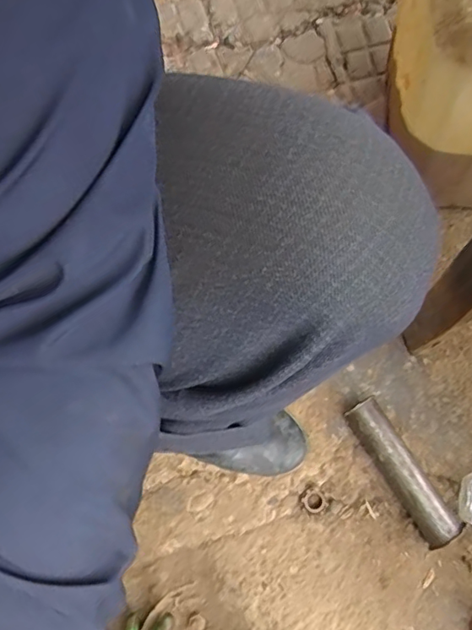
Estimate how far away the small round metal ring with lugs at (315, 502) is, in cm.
61.1
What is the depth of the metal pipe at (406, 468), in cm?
60.5
